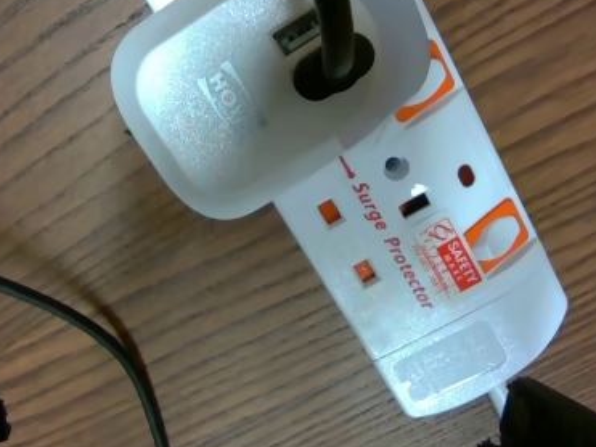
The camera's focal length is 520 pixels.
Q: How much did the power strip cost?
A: Can't tell from the photo.
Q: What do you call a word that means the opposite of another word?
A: An antonym
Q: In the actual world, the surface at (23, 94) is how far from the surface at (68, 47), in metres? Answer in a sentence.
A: Going straight from the surface at (23, 94) to the surface at (68, 47) covers 0.022 metres.
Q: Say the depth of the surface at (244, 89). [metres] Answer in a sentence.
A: Along the camera's viewing axis, the surface at (244, 89) is 0.115 metres out.
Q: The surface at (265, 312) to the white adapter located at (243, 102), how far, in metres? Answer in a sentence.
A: A straight line from the surface at (265, 312) to the white adapter located at (243, 102) would be 0.100 metres long.
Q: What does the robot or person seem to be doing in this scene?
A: It seems to be plugging a white adapter into a power strip or unplugging it.
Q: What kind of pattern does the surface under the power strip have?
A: It has a brown wood-grain pattern with darker streaks.
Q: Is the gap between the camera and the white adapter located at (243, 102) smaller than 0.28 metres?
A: Yes
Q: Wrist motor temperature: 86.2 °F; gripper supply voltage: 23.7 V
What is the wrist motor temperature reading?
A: 86.2 °F
